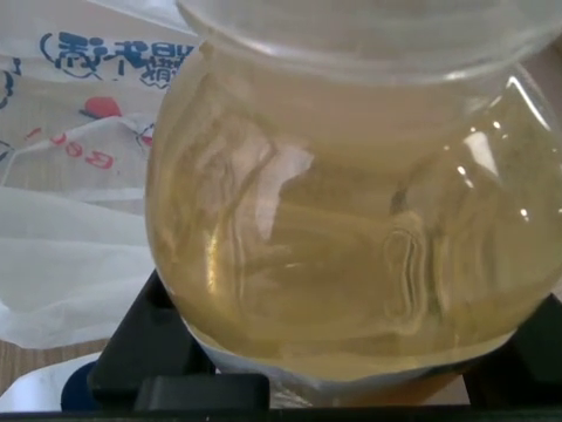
- Estimate the distance from the camera to the scanner near 53,392.
- 5.3in
- Which of the point at 76,265 and the point at 128,184 is at the front, depth-wise?
- The point at 76,265
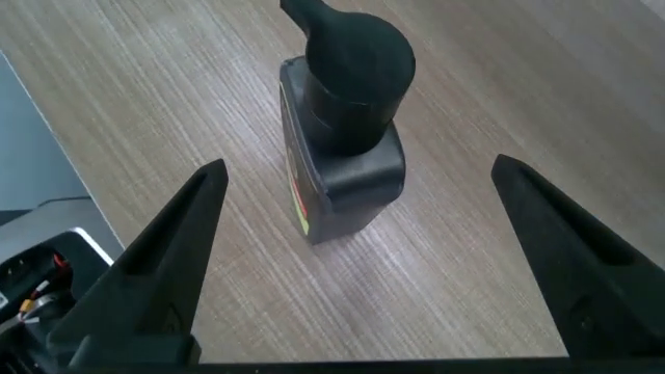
- Estimate the distance from the camera to the point at 313,321.
- 7.9in
- Which of the point at 35,271 and the point at 478,179 is at the front, depth-wise?
- The point at 478,179
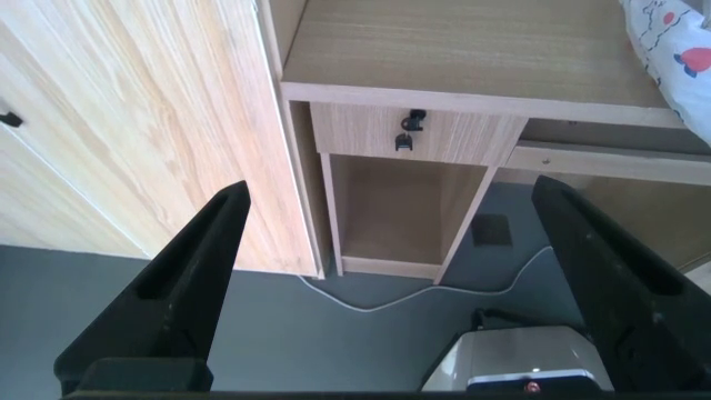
- Estimate the distance from the camera to the point at 378,357.
- 37.4in
- Which of the point at 82,75 and the open cubby near 406,211 is at the front, depth-wise?
- The point at 82,75
